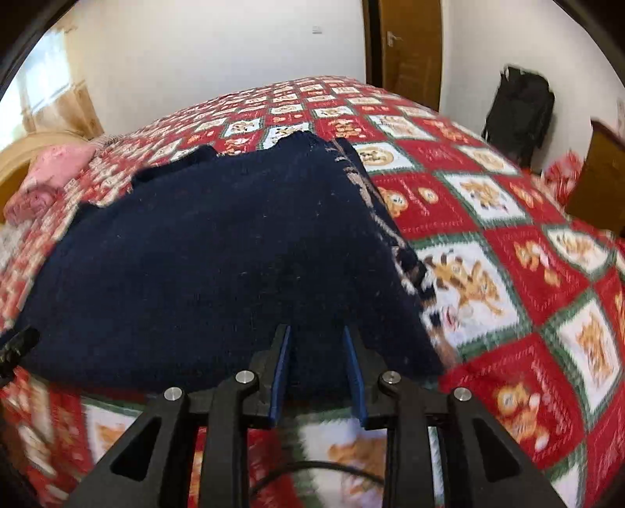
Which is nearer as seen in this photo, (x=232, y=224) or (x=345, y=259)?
(x=345, y=259)

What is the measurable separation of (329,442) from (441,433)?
63mm

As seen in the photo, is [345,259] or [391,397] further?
[345,259]

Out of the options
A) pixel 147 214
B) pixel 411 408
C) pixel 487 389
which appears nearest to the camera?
pixel 411 408

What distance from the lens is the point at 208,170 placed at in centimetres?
24.0

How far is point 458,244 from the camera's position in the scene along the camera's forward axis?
0.555 ft

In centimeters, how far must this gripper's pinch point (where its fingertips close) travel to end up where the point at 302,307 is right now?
1.8

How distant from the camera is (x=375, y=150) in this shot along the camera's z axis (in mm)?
282

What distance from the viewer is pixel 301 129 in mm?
376

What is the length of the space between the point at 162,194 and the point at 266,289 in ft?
0.629

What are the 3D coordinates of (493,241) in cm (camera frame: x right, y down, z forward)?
(15.5, -2.4, 16.7)

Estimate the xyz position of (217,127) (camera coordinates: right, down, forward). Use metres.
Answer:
(-0.236, -0.338, 0.471)

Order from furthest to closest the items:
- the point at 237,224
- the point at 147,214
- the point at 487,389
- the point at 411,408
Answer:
the point at 147,214 → the point at 237,224 → the point at 487,389 → the point at 411,408

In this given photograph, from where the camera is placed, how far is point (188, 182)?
0.229m

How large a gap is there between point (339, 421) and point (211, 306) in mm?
99

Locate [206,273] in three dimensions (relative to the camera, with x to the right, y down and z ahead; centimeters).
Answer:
(-7.3, 0.3, 14.9)

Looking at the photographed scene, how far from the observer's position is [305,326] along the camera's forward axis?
125 millimetres

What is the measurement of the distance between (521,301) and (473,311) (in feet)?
0.166

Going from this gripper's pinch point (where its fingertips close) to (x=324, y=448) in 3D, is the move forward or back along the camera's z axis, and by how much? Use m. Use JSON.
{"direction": "back", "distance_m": 0.031}

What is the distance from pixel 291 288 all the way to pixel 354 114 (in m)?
0.435

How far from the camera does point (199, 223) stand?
17.8 centimetres

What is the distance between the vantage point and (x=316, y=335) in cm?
12.2

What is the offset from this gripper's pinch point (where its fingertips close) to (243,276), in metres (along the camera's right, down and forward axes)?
(-0.046, -0.032, 0.015)

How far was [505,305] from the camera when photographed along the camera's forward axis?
13.3cm

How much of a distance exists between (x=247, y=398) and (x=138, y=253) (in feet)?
0.554

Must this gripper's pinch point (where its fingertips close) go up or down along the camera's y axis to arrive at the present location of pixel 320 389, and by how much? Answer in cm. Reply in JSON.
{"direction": "down", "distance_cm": 2.4}

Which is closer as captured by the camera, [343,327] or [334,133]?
[343,327]
